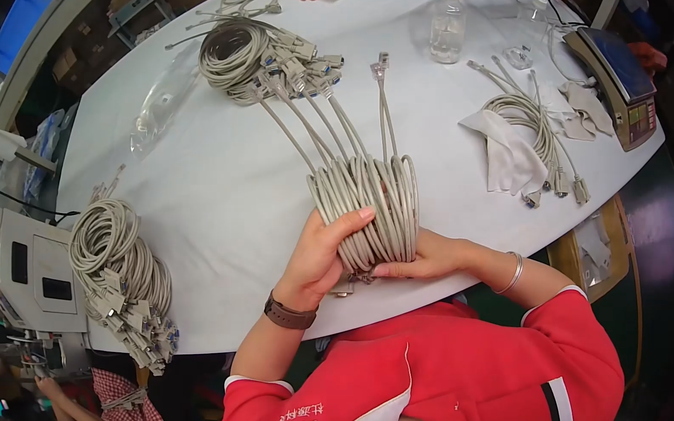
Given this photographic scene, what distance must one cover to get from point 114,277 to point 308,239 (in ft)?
1.078

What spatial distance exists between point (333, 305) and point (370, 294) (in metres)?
0.058

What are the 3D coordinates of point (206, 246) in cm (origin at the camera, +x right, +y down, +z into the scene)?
(-23.9, 7.0, 44.0)

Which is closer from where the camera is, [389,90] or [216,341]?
[216,341]

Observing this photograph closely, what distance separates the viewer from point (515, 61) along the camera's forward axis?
41.7 cm

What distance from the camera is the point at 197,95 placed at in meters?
0.529

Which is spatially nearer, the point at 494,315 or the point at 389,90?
the point at 389,90

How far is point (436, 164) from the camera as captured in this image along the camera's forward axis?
1.305 feet

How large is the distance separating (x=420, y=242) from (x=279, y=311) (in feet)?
0.585

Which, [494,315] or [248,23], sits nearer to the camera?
[248,23]

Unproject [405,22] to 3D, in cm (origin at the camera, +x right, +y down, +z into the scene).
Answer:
(16.7, -43.2, 48.1)

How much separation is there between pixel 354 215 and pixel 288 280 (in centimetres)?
9.4

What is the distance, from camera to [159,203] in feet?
1.615

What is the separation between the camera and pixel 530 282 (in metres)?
0.280

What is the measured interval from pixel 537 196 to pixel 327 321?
15.65 inches

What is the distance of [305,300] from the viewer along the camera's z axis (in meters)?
0.277

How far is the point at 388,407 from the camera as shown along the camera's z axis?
0.520 ft

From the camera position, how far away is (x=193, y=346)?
0.391 metres

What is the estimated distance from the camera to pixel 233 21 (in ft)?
1.324

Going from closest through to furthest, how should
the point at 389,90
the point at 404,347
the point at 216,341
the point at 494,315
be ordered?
the point at 404,347, the point at 216,341, the point at 389,90, the point at 494,315

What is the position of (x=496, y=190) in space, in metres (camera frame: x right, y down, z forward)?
(0.264, -0.029, 0.375)

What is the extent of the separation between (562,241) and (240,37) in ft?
4.250

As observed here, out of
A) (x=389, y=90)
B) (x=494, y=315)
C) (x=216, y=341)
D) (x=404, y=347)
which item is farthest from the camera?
(x=494, y=315)
